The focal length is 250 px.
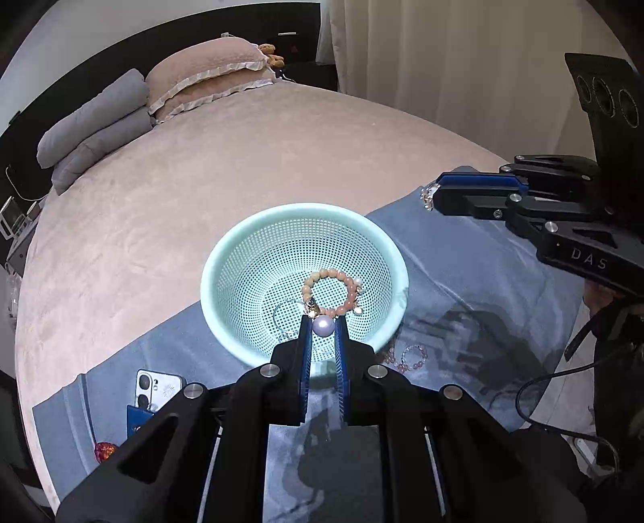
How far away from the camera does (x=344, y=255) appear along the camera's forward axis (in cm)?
33.2

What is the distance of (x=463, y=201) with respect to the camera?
13.1cm

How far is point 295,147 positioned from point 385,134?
252mm

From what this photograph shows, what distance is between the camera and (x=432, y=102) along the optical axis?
102.3 cm

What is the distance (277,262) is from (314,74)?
5.197 ft

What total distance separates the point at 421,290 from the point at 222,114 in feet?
3.00

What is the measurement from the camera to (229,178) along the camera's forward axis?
48.0 centimetres

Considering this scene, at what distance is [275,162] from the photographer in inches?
19.99

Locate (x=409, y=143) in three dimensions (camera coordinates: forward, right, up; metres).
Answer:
(0.572, 0.235, 0.313)

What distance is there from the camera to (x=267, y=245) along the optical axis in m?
0.32

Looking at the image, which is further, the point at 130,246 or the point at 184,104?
the point at 184,104

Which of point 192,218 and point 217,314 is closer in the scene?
point 217,314

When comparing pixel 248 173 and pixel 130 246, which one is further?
pixel 248 173

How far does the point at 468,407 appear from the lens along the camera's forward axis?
58 mm

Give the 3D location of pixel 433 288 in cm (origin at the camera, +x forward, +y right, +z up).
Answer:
(31.7, 15.5, -3.6)

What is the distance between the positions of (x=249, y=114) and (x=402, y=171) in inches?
23.37

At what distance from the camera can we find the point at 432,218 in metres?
0.39

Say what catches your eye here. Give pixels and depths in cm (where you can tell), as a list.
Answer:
- peach bead bracelet (322, 275)
- big round white pearl charm (323, 326): 12.4 cm
- round mint-green plastic basket (207, 278): 23.2 cm
